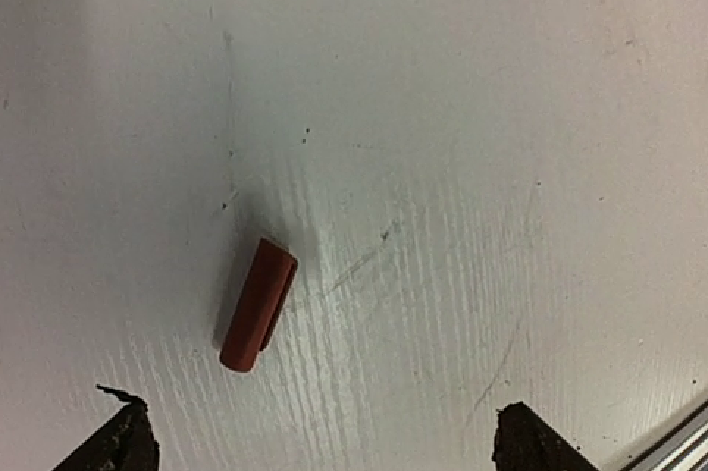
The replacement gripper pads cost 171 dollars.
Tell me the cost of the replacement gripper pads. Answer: 171 dollars
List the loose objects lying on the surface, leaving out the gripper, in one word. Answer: Cap
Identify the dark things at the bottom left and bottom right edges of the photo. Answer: They appear to be the black fingertips of the gripper.
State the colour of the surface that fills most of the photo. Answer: The surface is a pale whitish grey.
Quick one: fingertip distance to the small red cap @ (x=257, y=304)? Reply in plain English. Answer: From the fingertips, the distance to the small red cap @ (x=257, y=304) comes to 6.3 cm.
